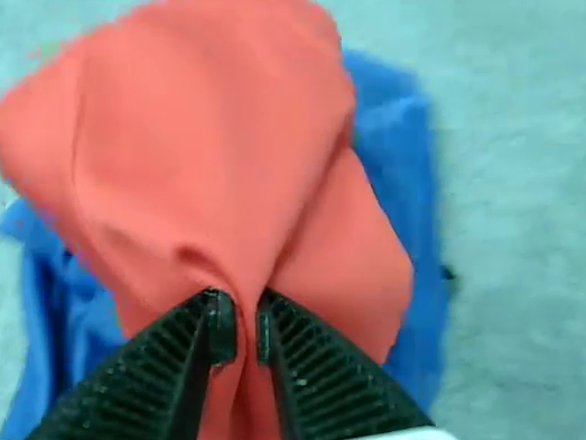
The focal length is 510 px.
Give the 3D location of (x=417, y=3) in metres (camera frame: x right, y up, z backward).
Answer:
(0.079, 0.137, -0.328)

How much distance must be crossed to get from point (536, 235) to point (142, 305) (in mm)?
245

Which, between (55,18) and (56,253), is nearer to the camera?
(56,253)

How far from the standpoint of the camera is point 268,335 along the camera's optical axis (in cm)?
11.6

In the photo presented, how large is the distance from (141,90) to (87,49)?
2.1 centimetres

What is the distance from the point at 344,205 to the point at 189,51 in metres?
0.06

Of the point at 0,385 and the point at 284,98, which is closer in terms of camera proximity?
the point at 284,98

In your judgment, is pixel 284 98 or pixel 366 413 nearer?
pixel 366 413

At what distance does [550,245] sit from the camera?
301mm

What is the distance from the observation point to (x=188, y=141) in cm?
13.6

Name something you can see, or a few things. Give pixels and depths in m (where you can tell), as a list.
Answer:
- blue shirt [398,141]
- red shirt [206,141]: 0.136 m

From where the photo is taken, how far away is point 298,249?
146mm

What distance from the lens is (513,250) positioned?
0.30 metres

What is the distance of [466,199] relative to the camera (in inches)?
12.01

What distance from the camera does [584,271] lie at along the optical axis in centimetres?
29.9

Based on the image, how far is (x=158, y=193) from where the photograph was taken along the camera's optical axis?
131mm

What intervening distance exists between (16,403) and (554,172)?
1.073 feet

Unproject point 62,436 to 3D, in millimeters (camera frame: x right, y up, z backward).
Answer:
(-36, -34, -79)
